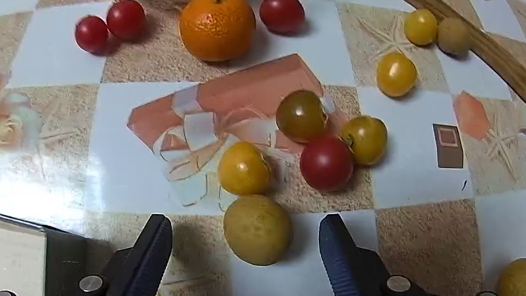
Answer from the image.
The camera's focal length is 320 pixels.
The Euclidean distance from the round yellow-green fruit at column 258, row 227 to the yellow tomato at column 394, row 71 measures 4.0 in.
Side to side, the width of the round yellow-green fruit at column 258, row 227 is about 1.1 in.
